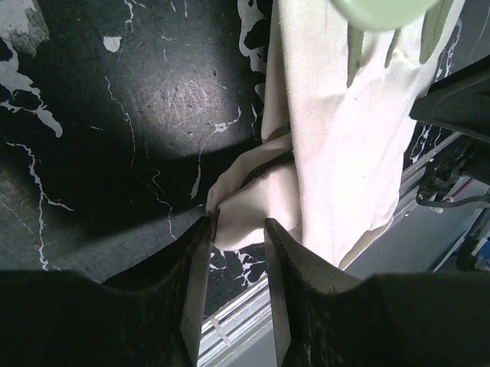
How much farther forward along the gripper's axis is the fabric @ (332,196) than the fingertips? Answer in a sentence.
To be level with the fabric @ (332,196), the gripper must still advance 3.0 cm.
